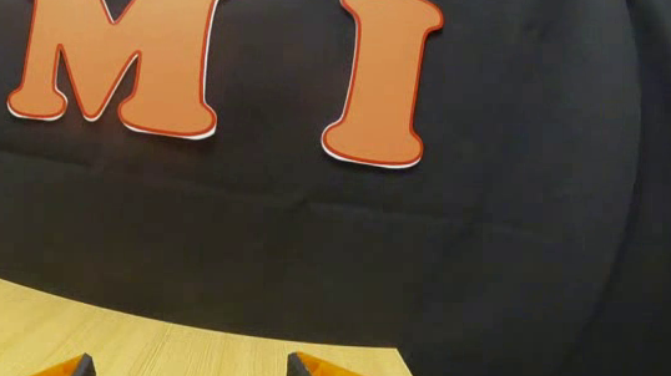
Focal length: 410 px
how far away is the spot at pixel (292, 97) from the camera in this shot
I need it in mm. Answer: 550 millimetres
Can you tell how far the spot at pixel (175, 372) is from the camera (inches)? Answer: 20 inches
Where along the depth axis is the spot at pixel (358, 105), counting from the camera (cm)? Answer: 57 centimetres
